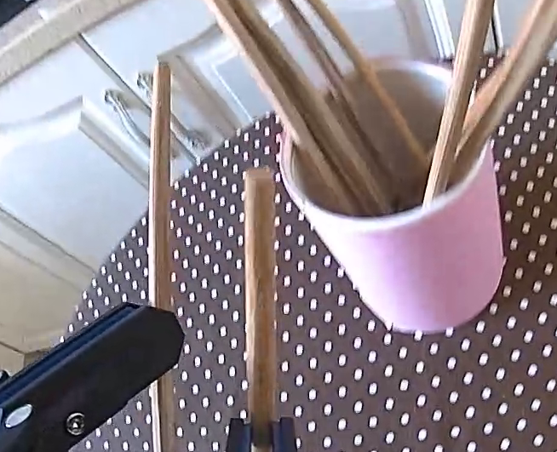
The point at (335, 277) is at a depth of 304 mm.
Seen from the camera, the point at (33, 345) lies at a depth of 1254 mm.
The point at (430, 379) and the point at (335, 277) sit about 83 mm from each other.
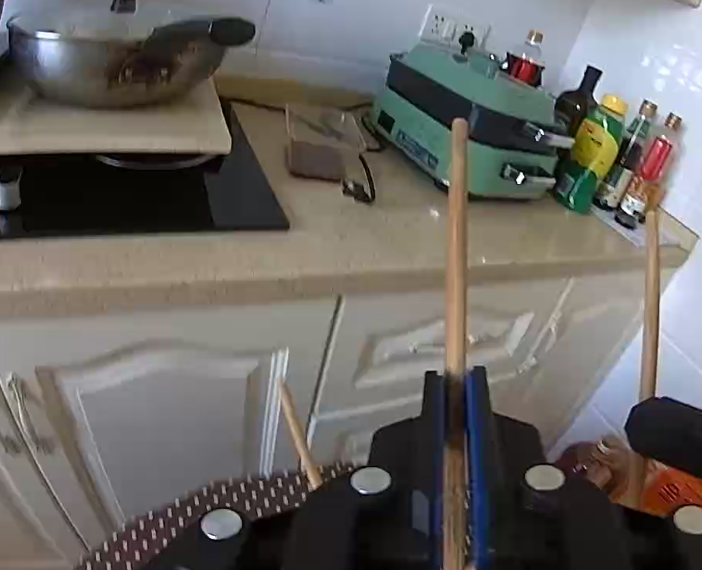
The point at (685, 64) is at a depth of 794 mm.
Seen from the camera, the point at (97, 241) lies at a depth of 428 mm.
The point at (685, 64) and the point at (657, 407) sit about 1070 mm from each other.
